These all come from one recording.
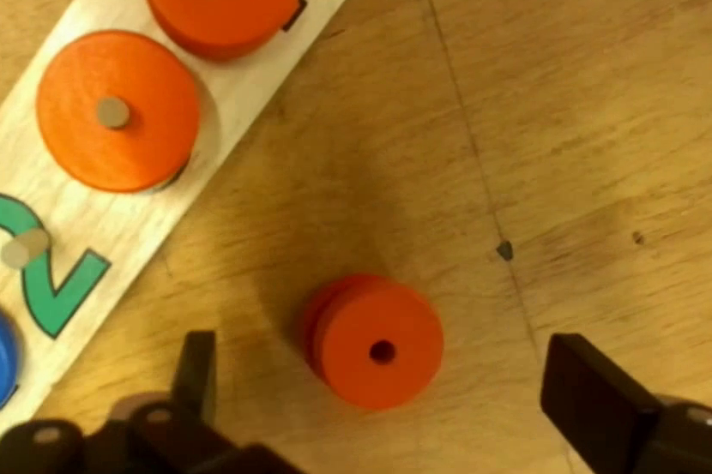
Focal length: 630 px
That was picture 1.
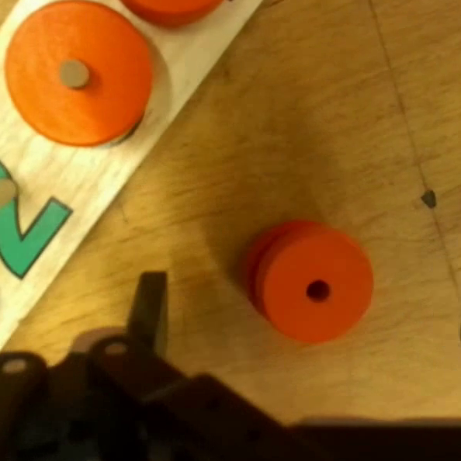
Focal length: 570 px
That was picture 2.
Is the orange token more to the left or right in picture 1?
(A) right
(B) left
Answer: (B) left
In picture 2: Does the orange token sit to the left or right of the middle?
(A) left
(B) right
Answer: (A) left
